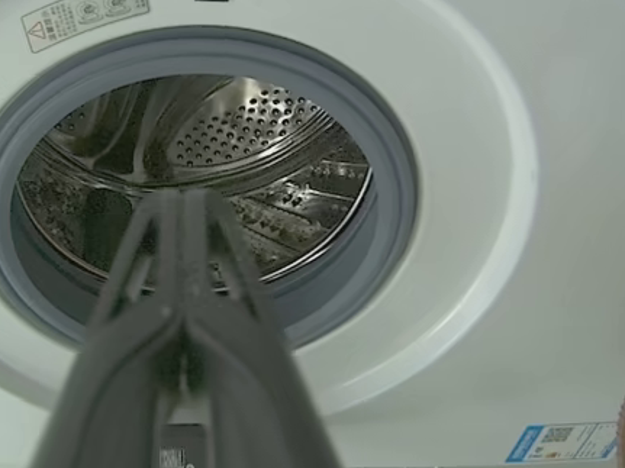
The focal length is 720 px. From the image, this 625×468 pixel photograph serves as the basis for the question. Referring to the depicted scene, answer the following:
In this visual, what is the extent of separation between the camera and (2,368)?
61.0 centimetres

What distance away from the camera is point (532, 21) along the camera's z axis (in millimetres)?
455

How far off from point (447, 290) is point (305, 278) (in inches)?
5.01

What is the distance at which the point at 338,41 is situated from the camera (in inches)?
18.06

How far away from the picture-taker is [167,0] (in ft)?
1.371

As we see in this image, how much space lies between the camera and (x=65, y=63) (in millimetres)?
434

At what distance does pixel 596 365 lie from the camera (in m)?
0.712

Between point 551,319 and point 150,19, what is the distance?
1.391 feet

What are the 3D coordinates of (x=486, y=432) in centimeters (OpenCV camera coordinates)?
(16.4, 19.3, 76.2)

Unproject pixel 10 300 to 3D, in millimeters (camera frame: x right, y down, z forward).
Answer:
(-247, 57, 561)

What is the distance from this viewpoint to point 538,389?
2.370 feet

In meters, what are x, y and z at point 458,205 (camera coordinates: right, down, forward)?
(0.106, -0.023, 0.569)

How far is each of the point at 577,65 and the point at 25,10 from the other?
0.347 metres

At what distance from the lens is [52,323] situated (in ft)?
1.917

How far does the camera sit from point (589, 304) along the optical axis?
2.126ft
